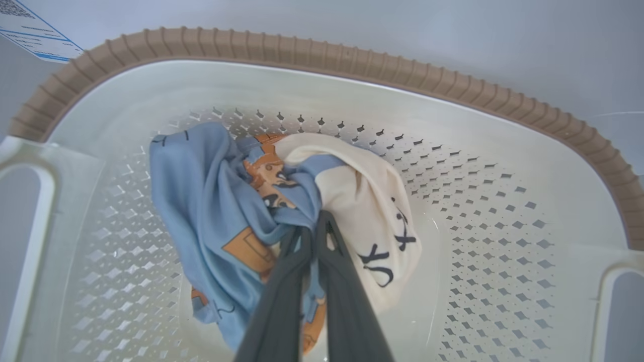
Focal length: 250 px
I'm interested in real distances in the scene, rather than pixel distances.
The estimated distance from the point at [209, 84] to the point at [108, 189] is 84 mm.
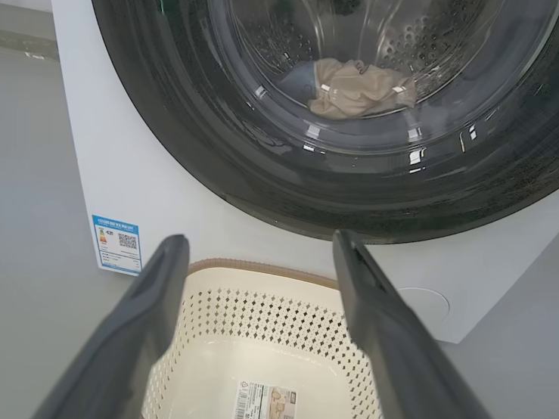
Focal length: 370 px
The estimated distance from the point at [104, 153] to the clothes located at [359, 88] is 315 mm.
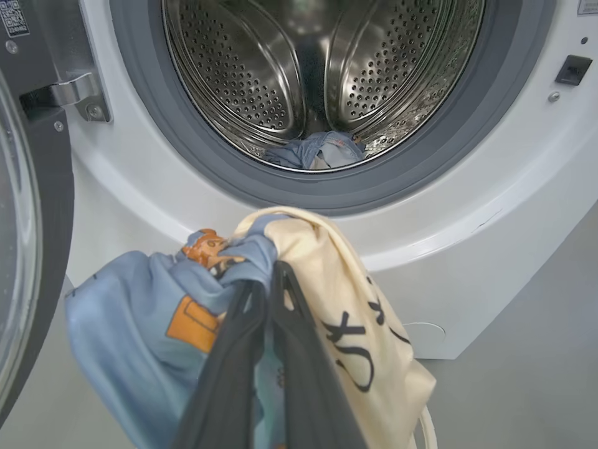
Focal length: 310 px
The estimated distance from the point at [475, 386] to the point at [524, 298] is 267 mm.
